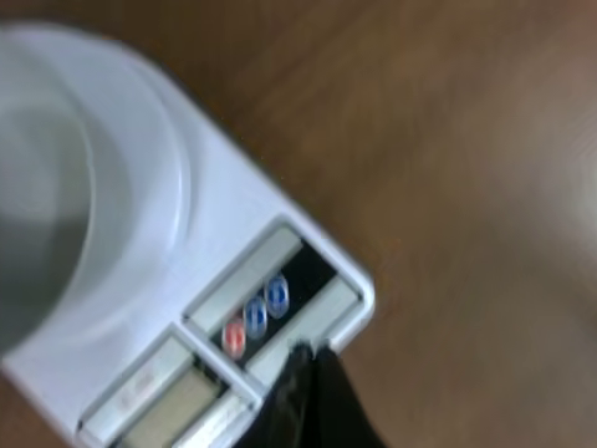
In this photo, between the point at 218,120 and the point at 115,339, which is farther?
the point at 218,120

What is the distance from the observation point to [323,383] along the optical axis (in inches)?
2.91

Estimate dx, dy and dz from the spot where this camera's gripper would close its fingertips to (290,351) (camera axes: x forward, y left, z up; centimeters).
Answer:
(9.6, 0.8, -2.6)

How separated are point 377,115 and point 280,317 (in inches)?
4.42

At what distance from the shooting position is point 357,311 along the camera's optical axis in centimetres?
18.9

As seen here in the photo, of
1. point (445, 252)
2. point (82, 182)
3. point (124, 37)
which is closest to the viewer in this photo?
point (82, 182)

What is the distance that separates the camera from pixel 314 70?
21.0 cm

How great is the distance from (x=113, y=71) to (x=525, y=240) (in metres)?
0.21

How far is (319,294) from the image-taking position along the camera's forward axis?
0.621 ft

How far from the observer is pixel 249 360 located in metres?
0.19

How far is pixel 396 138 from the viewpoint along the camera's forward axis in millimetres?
204

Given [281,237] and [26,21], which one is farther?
[26,21]

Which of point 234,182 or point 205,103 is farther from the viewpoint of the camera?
point 205,103

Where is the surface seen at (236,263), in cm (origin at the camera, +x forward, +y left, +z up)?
(19.0, 2.8, -1.8)

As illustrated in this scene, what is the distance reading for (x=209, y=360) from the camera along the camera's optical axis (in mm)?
193

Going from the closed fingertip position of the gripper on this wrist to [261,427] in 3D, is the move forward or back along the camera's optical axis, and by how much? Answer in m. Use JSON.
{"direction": "back", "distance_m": 0.035}

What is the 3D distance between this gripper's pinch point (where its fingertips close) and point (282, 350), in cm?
10.1

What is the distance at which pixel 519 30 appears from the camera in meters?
0.20

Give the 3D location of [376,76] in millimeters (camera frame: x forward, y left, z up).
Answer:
(206, -40, 76)

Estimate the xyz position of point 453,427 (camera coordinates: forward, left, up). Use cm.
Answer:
(19.7, -7.8, -10.2)

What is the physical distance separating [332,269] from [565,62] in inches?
6.18

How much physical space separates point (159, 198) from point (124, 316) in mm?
59

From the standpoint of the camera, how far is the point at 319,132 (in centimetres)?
20.9

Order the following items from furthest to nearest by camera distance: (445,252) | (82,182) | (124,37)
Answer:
(124,37)
(445,252)
(82,182)

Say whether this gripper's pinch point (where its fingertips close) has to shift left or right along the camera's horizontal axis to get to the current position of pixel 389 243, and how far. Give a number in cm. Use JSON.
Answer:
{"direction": "right", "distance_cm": 4.2}

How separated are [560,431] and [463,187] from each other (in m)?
0.13
